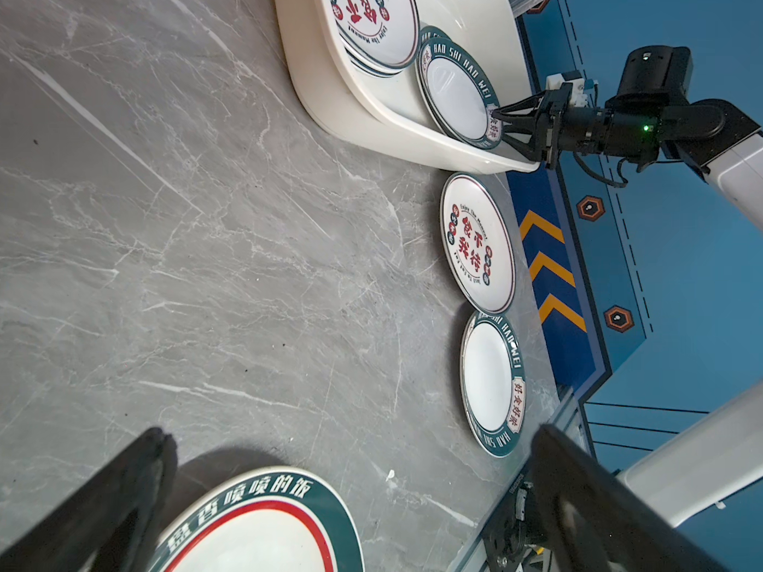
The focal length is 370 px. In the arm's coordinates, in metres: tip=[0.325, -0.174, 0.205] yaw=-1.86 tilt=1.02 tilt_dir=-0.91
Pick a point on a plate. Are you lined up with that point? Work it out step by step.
Plate: pixel (275, 523)
Spot straight below the gripper: (134, 400)
Gap right in the image ≈ 0.101 m
Gap up in the image ≈ -0.083 m
Image right, in the arm's axes = (cos(yaw), sin(yaw)) = (cos(-1.86), sin(-1.86)) = (-0.285, -0.958)
Image up, in the arm's axes = (-sin(yaw), cos(yaw)) = (0.958, -0.285)
Move = gap right * image right + gap up * image up = 0.101 * (-0.285, -0.958) + (-0.083) * (0.958, -0.285) = (-0.108, -0.073) m
Target = tip + move = (0.325, -0.174) + (-0.108, -0.073) = (0.217, -0.247) m
Length of the move = sqrt((-0.108)^2 + (-0.073)^2) = 0.130 m
Lined up (within 0.02 m)? 0.130 >= 0.02, so no
